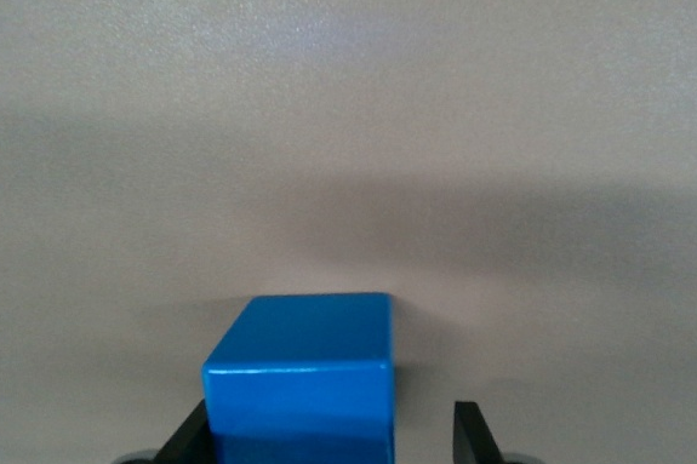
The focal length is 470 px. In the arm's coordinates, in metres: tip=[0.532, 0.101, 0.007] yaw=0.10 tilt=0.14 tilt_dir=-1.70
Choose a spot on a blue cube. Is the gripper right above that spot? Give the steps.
Blue cube: pixel (307, 370)
Where the gripper would land: (344, 419)
Gap right in the picture ≈ -0.005 m
Gap up in the picture ≈ 0.039 m
Picture right, in the arm's axes = (cos(yaw), sin(yaw)) = (cos(0.10), sin(0.10)) = (0.995, 0.100)
Picture up, in the arm's axes = (-sin(yaw), cos(yaw)) = (-0.100, 0.995)
Move = gap right * picture right + gap up * picture up = -0.005 * (0.995, 0.100) + 0.039 * (-0.100, 0.995) = (-0.009, 0.038) m
Goal = tip + move = (0.532, 0.101) + (-0.009, 0.038) = (0.523, 0.139) m
Length of the move = sqrt((-0.009)^2 + 0.038^2) = 0.039 m
Lined up (within 0.02 m)? 0.039 >= 0.02, so no
